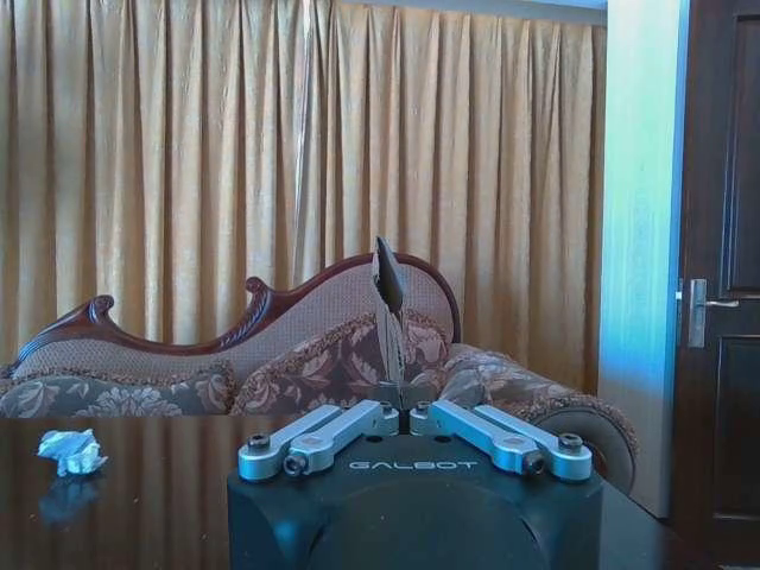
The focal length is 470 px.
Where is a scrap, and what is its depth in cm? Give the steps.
Location: (71, 451)
Edges: (70, 432), (72, 476)
Span in the image = sqrt((72 - 70)**2 + (476 - 432)**2) = 44 px
Real span ~ 4.2 cm
Depth = focal length * real span / span in the image = 470 * 4.2 / 44 = 44.9 cm
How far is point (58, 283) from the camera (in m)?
2.211
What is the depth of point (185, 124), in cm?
223.3
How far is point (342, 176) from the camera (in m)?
2.392
